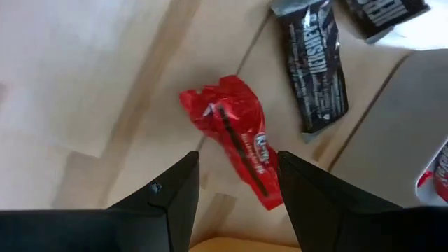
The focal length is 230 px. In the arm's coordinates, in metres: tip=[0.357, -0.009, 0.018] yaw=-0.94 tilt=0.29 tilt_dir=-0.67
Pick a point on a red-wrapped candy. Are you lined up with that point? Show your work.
Red-wrapped candy: at (234, 136)
Going straight down, the gripper lands at: (241, 159)
Error right in the picture ~ -0.003 m
Error up in the picture ~ 0.011 m
Picture right, in the arm's axes = (cos(yaw), sin(yaw)) = (cos(-0.94), sin(-0.94)) = (0.590, -0.808)
Picture up, in the arm's axes = (-sin(yaw), cos(yaw)) = (0.808, 0.590)
Move = error right * picture right + error up * picture up = -0.003 * (0.590, -0.808) + 0.011 * (0.808, 0.590) = (0.007, 0.009) m
Target = tip + move = (0.357, -0.009) + (0.007, 0.009) = (0.364, 0.000) m
Length of the move = sqrt(0.007**2 + 0.009**2) = 0.011 m
Lined up (within 0.02 m)? 0.011 < 0.02, so yes
